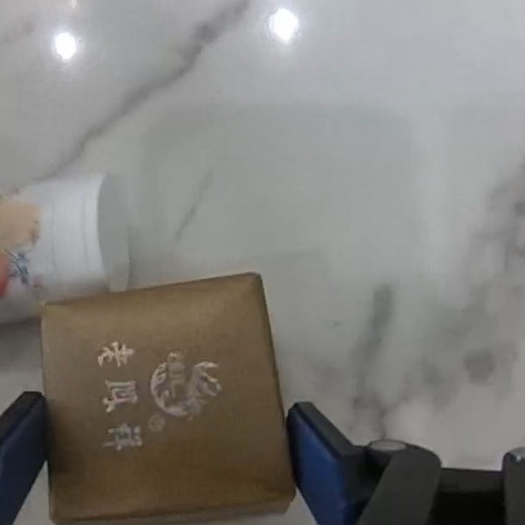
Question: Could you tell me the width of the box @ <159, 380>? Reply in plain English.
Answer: About 4.9 cm across.

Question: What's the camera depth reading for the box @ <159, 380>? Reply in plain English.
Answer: That's 13.4 cm.

